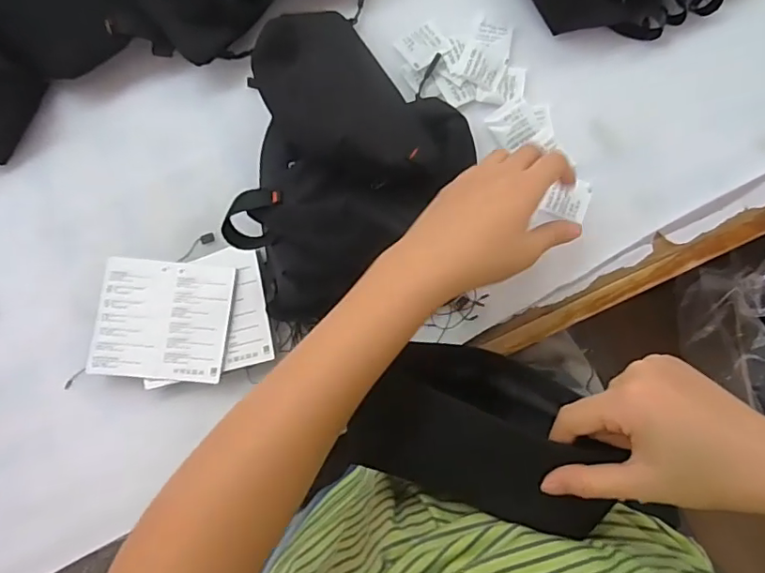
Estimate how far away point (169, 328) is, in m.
0.406
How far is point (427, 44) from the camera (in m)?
0.464
